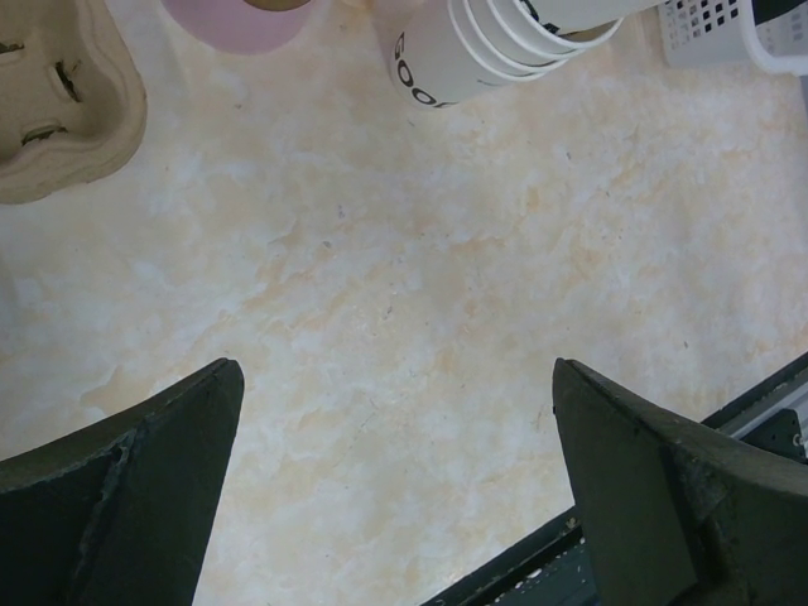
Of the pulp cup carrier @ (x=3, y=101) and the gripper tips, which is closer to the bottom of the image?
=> The gripper tips
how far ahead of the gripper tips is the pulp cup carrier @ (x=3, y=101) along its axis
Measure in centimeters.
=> 18.1 centimetres
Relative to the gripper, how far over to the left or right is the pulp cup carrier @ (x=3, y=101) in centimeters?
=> Left: 20.6 centimetres
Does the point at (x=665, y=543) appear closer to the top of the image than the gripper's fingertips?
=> No
